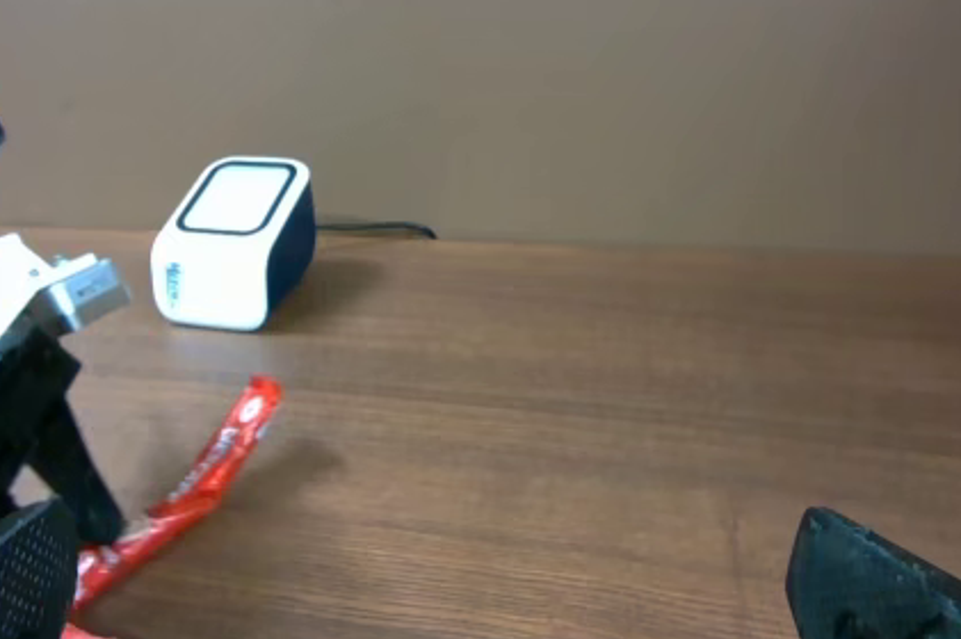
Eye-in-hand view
1. To bring the red snack bar wrapper to the middle of the view, should the image content be dragged left or right?
A: left B: right
B
2. To touch the red snack bar wrapper, would the camera have to travel farther than the white barcode scanner is from it?
A: yes B: no
B
3. Which way should the wrist camera pan, left or right, to push the white barcode scanner out of the image soonest?
A: right B: left
A
4. Which side of the white barcode scanner do I nudge, left or right, so it ends up farther from the middle of the image?
A: right B: left
A
5. Suppose scene points in front of the lens get negative z values. Which object's z is the minimum of the two, the red snack bar wrapper or the white barcode scanner?
A: the white barcode scanner B: the red snack bar wrapper
A
